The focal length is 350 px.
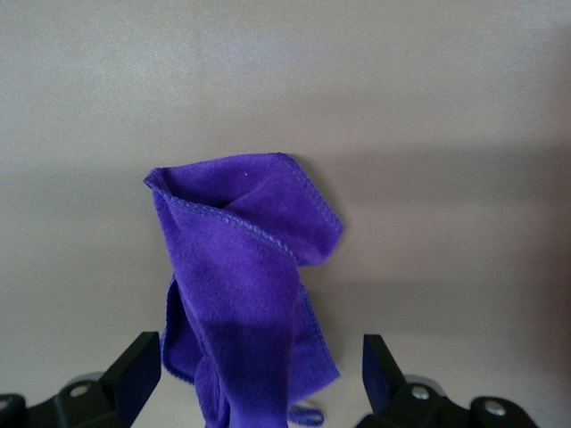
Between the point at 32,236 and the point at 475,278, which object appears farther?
the point at 32,236

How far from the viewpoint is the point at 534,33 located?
0.16 m

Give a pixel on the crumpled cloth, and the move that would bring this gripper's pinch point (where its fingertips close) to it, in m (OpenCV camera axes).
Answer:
[245,285], offset (-0.008, -0.028, -0.007)

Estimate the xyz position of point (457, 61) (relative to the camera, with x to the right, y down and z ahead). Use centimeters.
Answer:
(8.2, -7.5, 16.6)

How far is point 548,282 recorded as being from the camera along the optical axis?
0.635 ft

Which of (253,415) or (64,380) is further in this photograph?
(64,380)

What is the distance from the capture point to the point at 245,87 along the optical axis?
0.18m

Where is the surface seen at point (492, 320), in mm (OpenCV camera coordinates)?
(122, 63, 204)

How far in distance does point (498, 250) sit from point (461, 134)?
0.07 m

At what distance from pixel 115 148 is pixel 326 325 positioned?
166 mm

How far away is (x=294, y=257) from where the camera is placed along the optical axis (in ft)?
0.56

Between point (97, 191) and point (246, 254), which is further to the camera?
point (97, 191)

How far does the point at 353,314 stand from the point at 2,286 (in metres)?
0.24

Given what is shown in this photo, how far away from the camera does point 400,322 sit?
0.21 metres

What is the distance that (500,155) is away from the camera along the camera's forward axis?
0.580ft

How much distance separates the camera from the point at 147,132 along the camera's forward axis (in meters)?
0.19

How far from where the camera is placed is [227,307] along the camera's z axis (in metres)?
0.15

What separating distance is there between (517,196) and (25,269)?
305 millimetres
